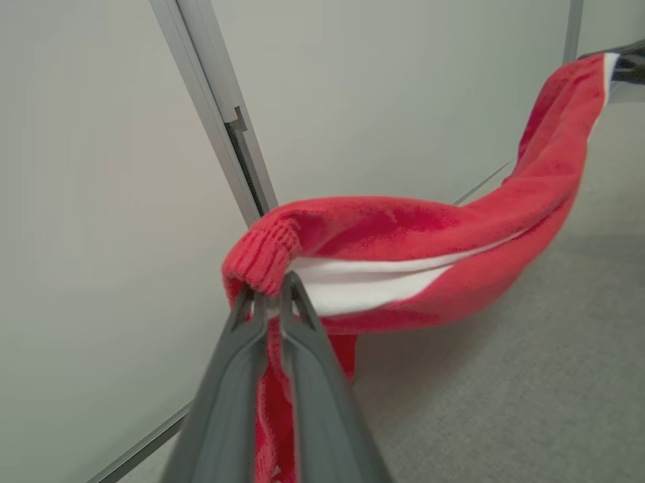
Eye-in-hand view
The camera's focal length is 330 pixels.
**Question:** At what distance from the camera does pixel [140, 329] appear? Answer in inches. Tell me briefly.
**Answer:** Seen from the camera, pixel [140, 329] lies at a depth of 17.8 inches.

**Question:** I'd like to know how much farther pixel [433, 74] is than pixel [312, 29] from where the camera is. Answer in inches. Tell me briefly.
**Answer:** Compared with pixel [312, 29], pixel [433, 74] is farther from the lens by 7.6 inches.

**Question:** Give the range difference of pixel [600, 33] relative to pixel [390, 72]. Answer in inches. Tell me briefly.
**Answer:** Pixel [600, 33] sits deeper in the scene than pixel [390, 72], by 13.1 inches.

**Question:** Which is at less depth: pixel [636, 424] or pixel [211, 113]? Tell me briefly.
**Answer:** Between pixel [636, 424] and pixel [211, 113], the lens is nearest to pixel [636, 424].

**Question:** Please estimate how far pixel [312, 29] lies from pixel [390, 72]. Answer in inches. Tell me briefly.
**Answer:** The actual distance between pixel [312, 29] and pixel [390, 72] is close to 7.1 inches.

